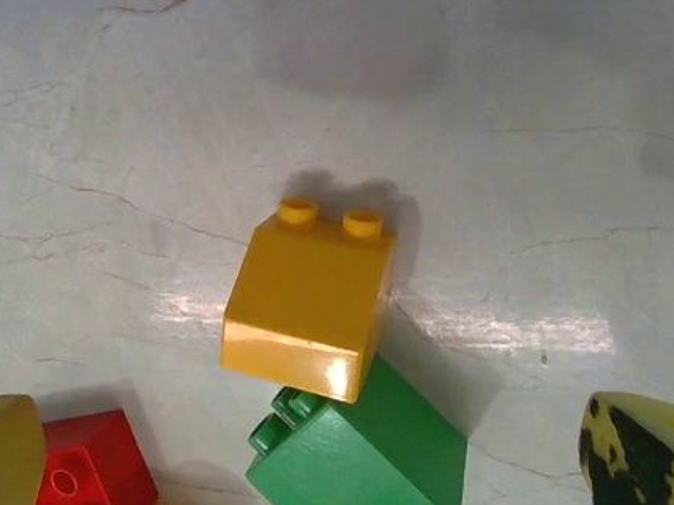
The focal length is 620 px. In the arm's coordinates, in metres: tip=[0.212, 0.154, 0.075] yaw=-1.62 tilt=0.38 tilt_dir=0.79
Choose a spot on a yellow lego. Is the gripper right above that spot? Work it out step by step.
Yellow lego: pixel (305, 308)
Spot straight below the gripper: (364, 322)
Offset right in the picture ≈ -0.013 m
Offset up in the picture ≈ 0.001 m
Picture right, in the arm's axes = (cos(yaw), sin(yaw)) = (cos(-1.62), sin(-1.62)) = (-0.049, -0.999)
Picture up, in the arm's axes = (-sin(yaw), cos(yaw)) = (0.999, -0.049)
Move = offset right × picture right + offset up × picture up = -0.013 × (-0.049, -0.999) + 0.001 × (0.999, -0.049) = (0.002, 0.013) m
Goal = tip + move = (0.212, 0.154) + (0.002, 0.013) = (0.214, 0.167) m
Distance to move = √(0.002² + 0.013²) = 0.013 m
Lined up (within 0.02 m)? 0.013 < 0.02, so yes
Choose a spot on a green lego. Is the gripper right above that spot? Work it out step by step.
Green lego: pixel (365, 474)
Spot straight below the gripper: (364, 322)
Offset right in the picture ≈ 0.002 m
Offset up in the picture ≈ -0.034 m
Picture right, in the arm's axes = (cos(yaw), sin(yaw)) = (cos(-1.62), sin(-1.62)) = (-0.049, -0.999)
Picture up, in the arm's axes = (-sin(yaw), cos(yaw)) = (0.999, -0.049)
Move = offset right × picture right + offset up × picture up = 0.002 × (-0.049, -0.999) + (-0.034) × (0.999, -0.049) = (-0.034, 0.000) m
Goal = tip + move = (0.212, 0.154) + (-0.034, 0.000) = (0.178, 0.154) m
Distance to move = √((-0.034)² + 0.000²) = 0.034 m
Lined up (within 0.02 m)? 0.034 ≥ 0.02, so no
